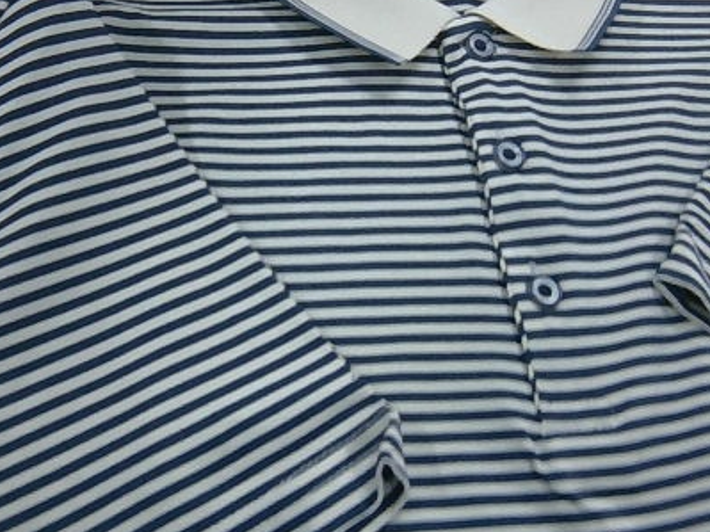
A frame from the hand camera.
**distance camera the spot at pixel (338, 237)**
about 27 centimeters

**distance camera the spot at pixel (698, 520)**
about 25 centimeters

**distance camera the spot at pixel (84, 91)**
about 26 centimeters

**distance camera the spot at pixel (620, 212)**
about 29 centimeters

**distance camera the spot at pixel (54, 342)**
about 24 centimeters

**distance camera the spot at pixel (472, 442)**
about 25 centimeters

